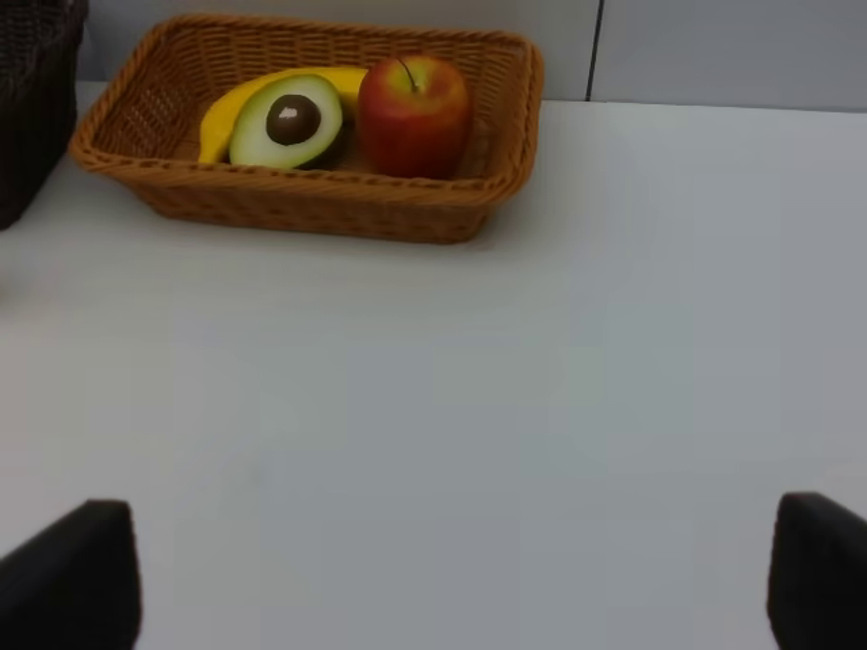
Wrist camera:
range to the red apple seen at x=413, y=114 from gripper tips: 45 centimetres
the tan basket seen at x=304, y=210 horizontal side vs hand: Left
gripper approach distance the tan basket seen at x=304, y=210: 43 centimetres
